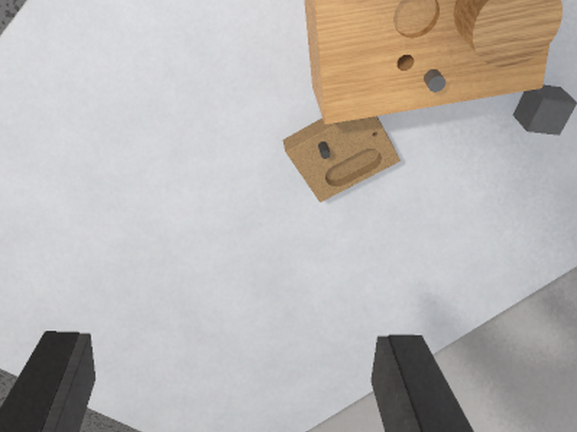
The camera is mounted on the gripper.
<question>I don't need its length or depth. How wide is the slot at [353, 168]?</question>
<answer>0.021 m.</answer>
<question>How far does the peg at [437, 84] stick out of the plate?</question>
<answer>0.010 m.</answer>
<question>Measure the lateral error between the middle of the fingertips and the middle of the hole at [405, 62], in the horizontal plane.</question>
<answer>0.133 m.</answer>
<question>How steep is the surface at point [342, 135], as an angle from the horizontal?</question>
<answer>0°.</answer>
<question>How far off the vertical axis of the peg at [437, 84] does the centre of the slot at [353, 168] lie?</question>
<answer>0.097 m.</answer>
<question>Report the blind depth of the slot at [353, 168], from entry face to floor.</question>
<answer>0.009 m.</answer>
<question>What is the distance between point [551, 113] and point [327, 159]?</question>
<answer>0.165 m.</answer>
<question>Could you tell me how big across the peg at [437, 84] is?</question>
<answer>0.011 m.</answer>
